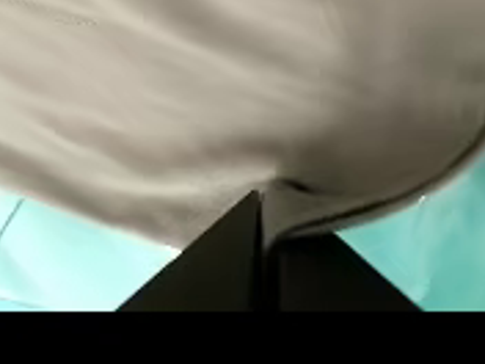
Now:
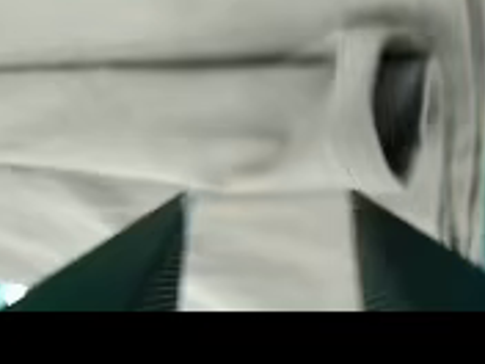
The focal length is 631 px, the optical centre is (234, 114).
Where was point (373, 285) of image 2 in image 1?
on the gripper
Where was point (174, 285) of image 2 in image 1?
on the gripper
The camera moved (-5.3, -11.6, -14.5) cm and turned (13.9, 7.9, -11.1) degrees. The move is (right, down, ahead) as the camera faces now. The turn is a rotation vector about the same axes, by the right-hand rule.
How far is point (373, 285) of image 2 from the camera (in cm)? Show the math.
Match in image 1: it moves with the camera, so can't triangulate
Depth by eye ≈ 14.1 cm
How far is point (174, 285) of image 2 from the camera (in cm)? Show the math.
Match in image 1: it moves with the camera, so can't triangulate
Depth by eye ≈ 15.1 cm
